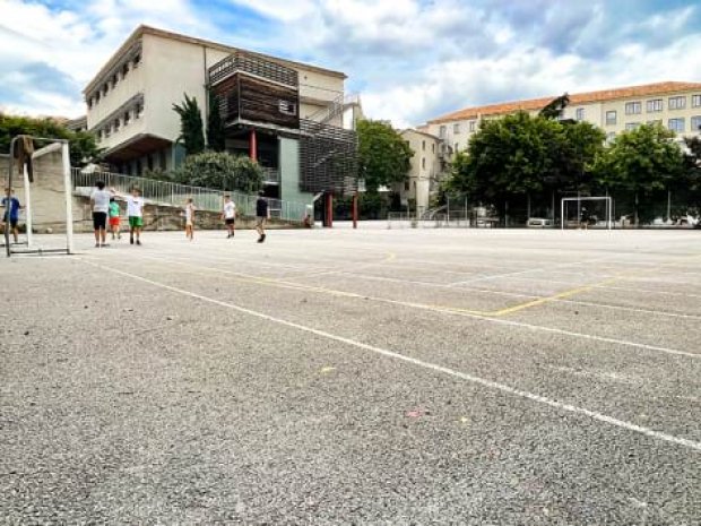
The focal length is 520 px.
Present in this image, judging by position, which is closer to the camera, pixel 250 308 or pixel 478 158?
pixel 250 308

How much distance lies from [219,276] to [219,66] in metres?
33.0

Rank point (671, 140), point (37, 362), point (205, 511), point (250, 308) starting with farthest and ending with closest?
point (671, 140) → point (250, 308) → point (37, 362) → point (205, 511)

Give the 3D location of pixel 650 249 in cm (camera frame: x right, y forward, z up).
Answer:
(887, 1538, 40)

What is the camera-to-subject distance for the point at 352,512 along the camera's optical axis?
192 centimetres

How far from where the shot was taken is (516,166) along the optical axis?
4406 cm

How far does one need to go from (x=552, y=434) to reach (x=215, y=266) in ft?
28.5

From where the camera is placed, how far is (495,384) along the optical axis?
130 inches

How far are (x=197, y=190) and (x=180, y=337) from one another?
2716cm

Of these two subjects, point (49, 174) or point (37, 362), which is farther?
point (49, 174)

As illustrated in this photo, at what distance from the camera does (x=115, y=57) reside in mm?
42000

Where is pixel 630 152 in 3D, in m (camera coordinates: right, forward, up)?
(21.21, 39.47, 8.40)

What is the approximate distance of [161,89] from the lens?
120 feet

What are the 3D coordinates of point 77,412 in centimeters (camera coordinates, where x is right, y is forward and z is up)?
(-150, 287, -82)

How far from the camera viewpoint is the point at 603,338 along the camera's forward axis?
4488mm

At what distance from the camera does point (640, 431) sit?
2590mm

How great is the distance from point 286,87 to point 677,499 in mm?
38381

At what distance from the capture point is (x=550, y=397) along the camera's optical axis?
3.07 metres

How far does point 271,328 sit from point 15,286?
4.82 m

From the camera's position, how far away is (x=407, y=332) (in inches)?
186

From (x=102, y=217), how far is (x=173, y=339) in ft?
41.6

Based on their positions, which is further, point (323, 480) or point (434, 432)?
point (434, 432)

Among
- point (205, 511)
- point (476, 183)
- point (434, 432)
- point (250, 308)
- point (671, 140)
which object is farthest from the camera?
point (476, 183)
